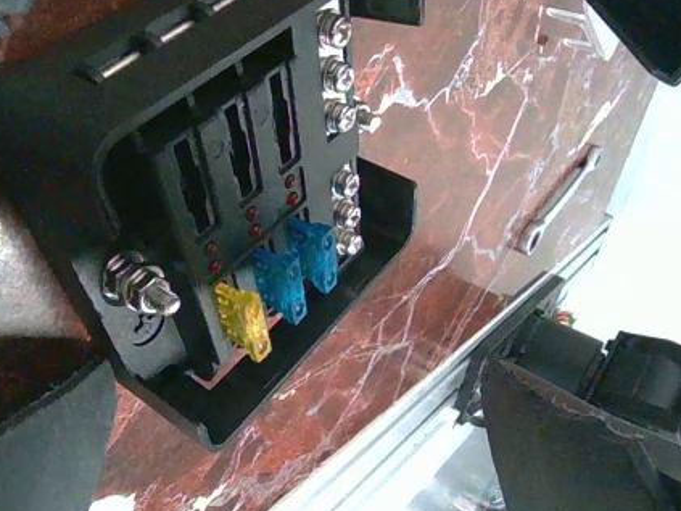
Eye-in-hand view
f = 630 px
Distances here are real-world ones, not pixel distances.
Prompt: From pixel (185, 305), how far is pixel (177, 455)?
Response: around 84 millimeters

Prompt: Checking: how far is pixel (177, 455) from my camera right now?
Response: around 187 millimeters

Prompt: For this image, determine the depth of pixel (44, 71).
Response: around 97 millimeters

